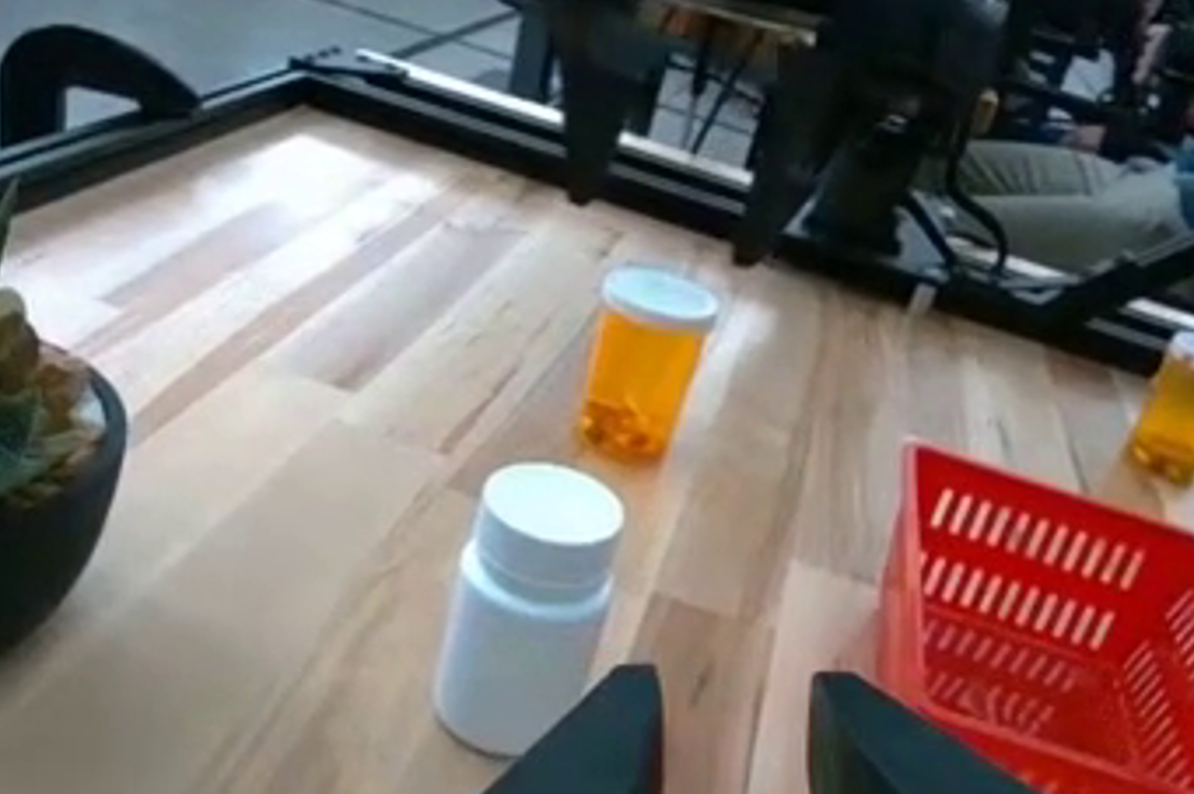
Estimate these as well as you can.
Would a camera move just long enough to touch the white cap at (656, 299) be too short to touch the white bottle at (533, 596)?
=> No
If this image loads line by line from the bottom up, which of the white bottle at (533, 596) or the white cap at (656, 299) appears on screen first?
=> The white bottle
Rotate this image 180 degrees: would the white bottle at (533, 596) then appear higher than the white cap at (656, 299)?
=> Yes
